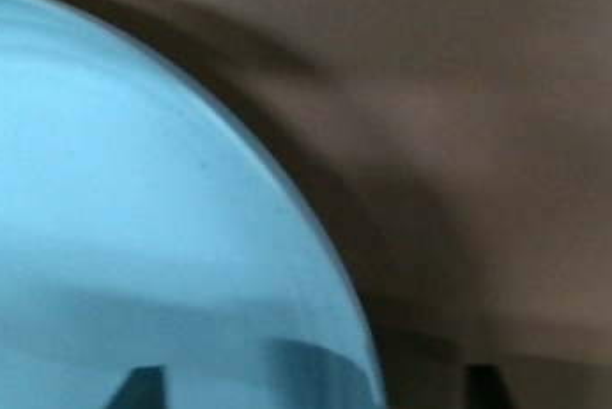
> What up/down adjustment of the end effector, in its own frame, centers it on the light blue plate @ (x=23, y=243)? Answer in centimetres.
Up: 3.0 centimetres
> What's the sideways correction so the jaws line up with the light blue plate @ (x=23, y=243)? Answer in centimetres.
Left: 7.9 centimetres
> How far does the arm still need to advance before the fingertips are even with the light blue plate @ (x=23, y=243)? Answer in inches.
~0.8 inches
